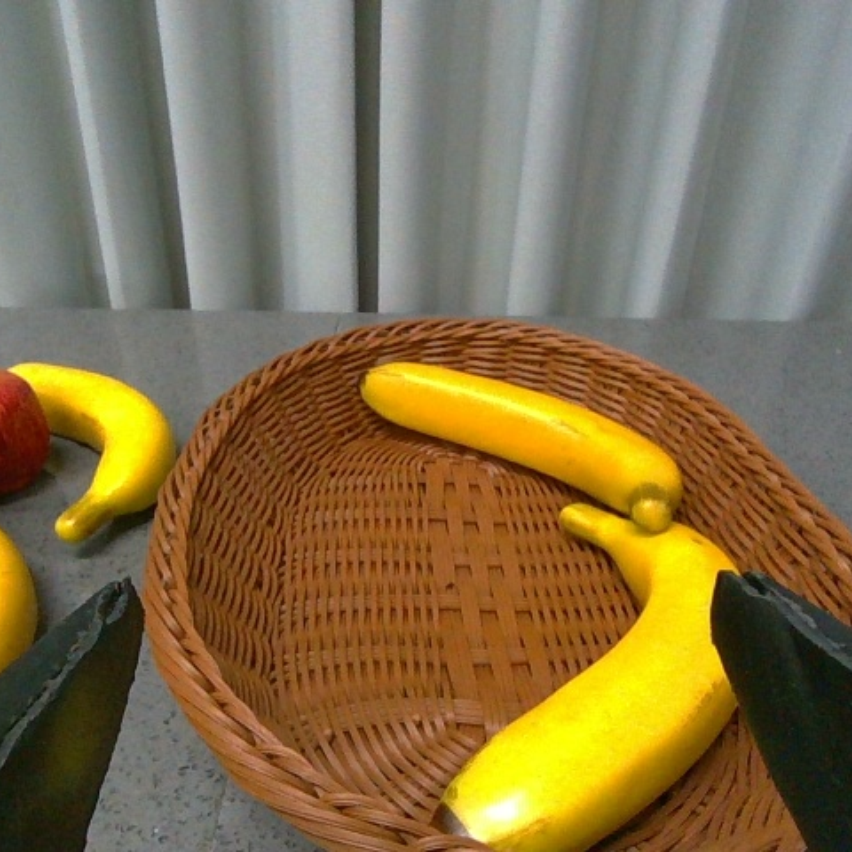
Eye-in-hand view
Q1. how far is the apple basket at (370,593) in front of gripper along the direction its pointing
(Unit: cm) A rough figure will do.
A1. 16 centimetres.

